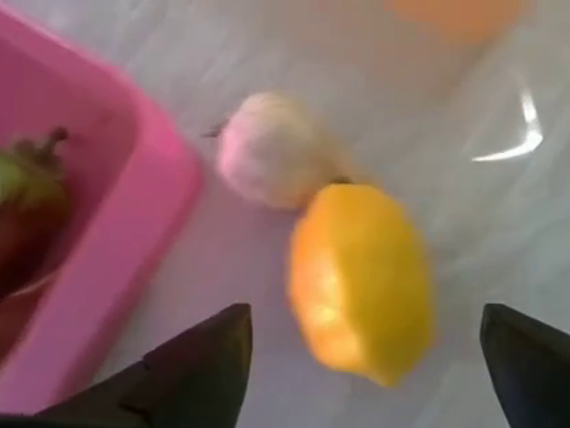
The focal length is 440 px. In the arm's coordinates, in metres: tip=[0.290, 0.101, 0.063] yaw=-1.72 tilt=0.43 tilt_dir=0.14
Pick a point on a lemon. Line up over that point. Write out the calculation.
Lemon: at (361, 281)
Where the gripper would land: (375, 320)
Gap right in the image ≈ -0.005 m
Gap up in the image ≈ 0.011 m
Image right, in the arm's axes = (cos(yaw), sin(yaw)) = (cos(-1.72), sin(-1.72)) = (-0.149, -0.989)
Image up, in the arm's axes = (-sin(yaw), cos(yaw)) = (0.989, -0.149)
Move = gap right * image right + gap up * image up = -0.005 * (-0.149, -0.989) + 0.011 * (0.989, -0.149) = (0.012, 0.003) m
Target = tip + move = (0.290, 0.101) + (0.012, 0.003) = (0.302, 0.104) m
Distance to move = sqrt(0.012^2 + 0.003^2) = 0.012 m
Lined up to begin with (within 0.02 m)? 0.012 < 0.02, so yes
